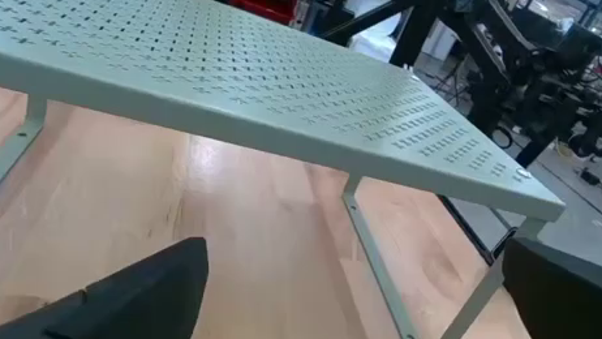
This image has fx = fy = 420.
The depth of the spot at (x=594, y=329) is 73 mm.
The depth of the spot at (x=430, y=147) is 229 mm.
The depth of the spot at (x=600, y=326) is 72 mm.
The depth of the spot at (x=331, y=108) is 222 mm.
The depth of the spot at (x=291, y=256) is 372 mm.
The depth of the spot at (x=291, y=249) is 380 mm.
